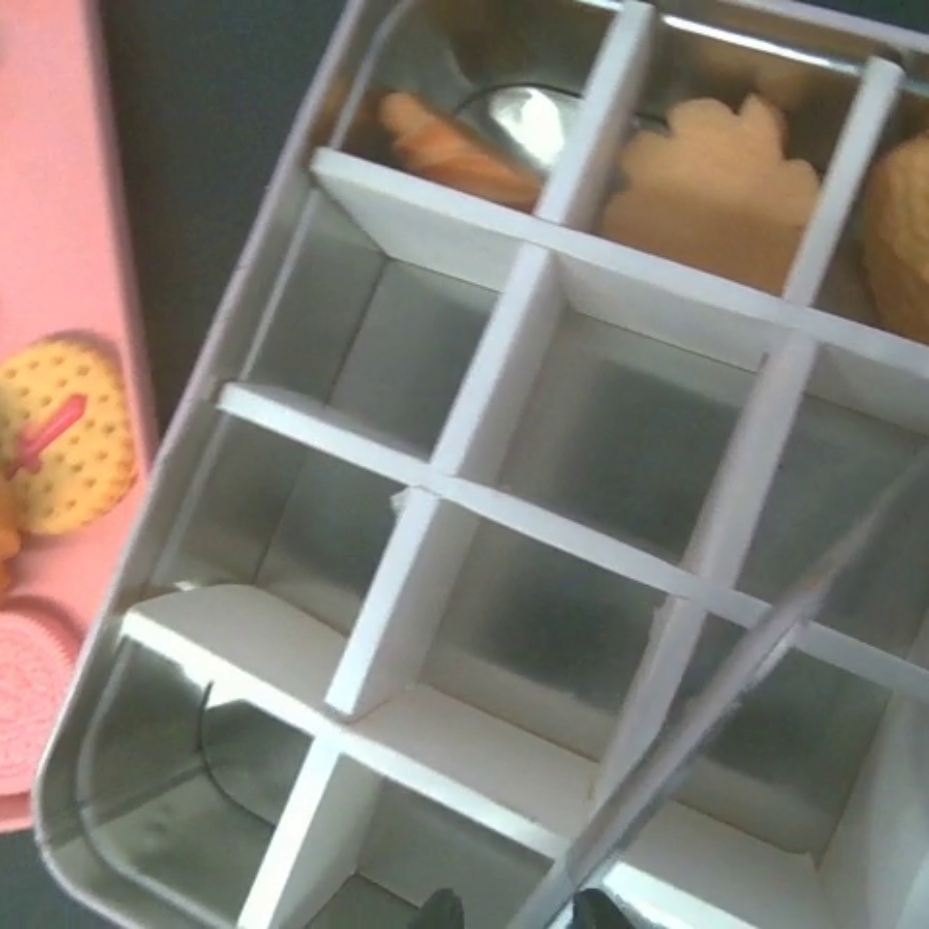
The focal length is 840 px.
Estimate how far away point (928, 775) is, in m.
0.133
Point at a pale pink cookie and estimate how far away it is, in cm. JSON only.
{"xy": [0, 678], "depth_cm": 20.3}
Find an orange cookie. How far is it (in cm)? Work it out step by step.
Location: (51, 405)
Opposite edges: (38, 343), (72, 529)
Span in the image = sqrt((72 - 38)^2 + (529 - 343)^2) = 189 px
Actual span ≈ 4.8 cm
Distance = focal length * actual span / span in the image = 840 * 4.8 / 189 = 21.3 cm
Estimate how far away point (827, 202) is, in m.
0.137
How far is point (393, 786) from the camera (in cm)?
18.5
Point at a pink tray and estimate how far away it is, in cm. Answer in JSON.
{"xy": [0, 194], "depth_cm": 22.1}
